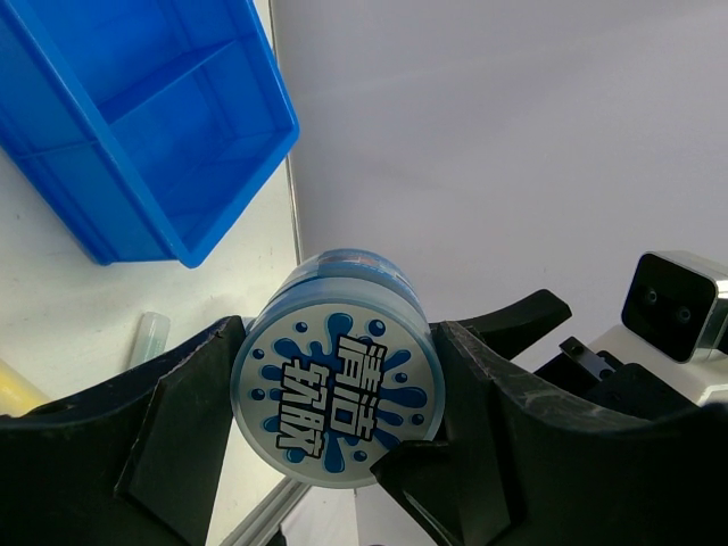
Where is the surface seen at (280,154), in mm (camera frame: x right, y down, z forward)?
(-65, -107, 387)

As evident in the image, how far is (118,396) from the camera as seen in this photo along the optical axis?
8.1cm

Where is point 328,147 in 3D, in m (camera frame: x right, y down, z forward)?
(-0.037, -0.176, 0.602)

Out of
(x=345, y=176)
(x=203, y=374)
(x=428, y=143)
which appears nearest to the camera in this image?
(x=203, y=374)

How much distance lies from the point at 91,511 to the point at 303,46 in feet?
2.052

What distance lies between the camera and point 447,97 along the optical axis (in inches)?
21.20

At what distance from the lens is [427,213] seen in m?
0.573

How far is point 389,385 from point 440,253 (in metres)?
0.464

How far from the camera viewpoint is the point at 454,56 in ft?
1.729

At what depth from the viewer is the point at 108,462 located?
68 millimetres

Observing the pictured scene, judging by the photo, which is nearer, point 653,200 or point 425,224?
point 653,200

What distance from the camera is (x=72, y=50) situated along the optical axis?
0.296m

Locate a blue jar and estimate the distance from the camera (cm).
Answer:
(338,398), 13.0 cm

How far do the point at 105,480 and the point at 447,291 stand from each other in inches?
21.25

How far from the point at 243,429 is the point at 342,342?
0.137ft

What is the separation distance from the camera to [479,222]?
0.553 meters

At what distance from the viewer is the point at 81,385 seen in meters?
0.300

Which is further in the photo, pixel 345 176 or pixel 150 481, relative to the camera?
pixel 345 176
